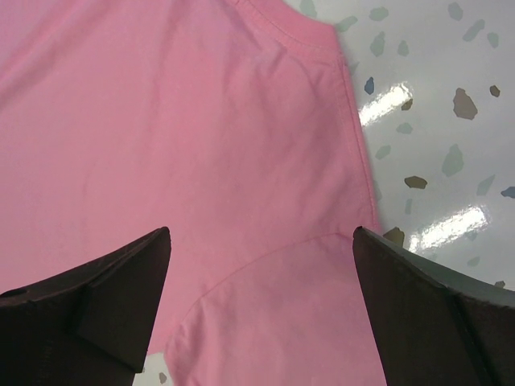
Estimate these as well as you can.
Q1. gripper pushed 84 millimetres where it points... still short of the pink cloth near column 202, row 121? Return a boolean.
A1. True

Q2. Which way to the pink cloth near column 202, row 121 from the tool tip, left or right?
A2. Left

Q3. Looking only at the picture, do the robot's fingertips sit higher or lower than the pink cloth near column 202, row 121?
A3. Lower

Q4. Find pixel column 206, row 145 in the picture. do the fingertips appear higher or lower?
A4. Lower

